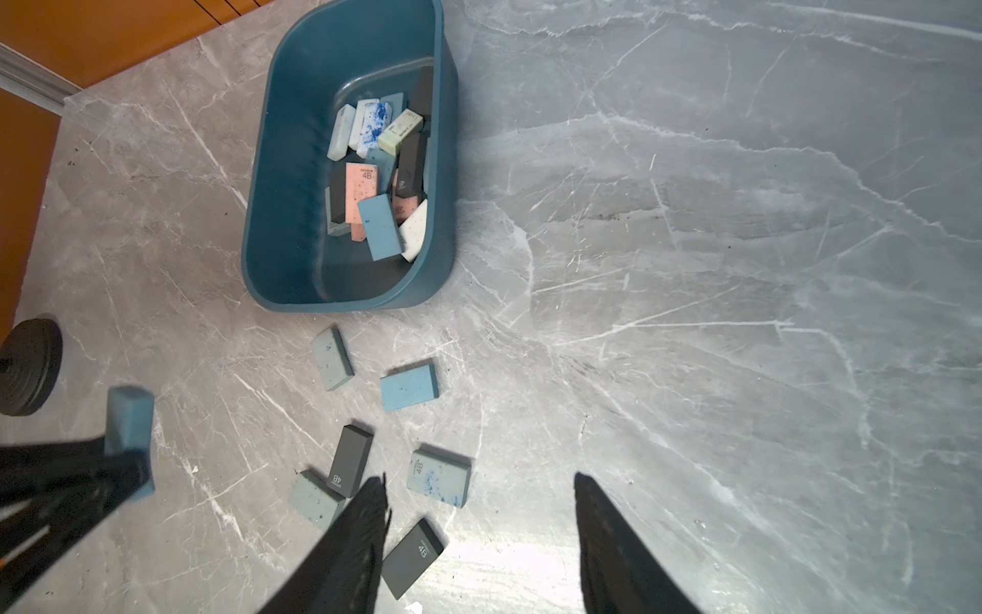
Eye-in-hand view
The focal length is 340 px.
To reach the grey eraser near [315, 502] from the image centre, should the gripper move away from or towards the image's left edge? towards
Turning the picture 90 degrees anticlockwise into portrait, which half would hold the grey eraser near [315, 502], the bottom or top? bottom
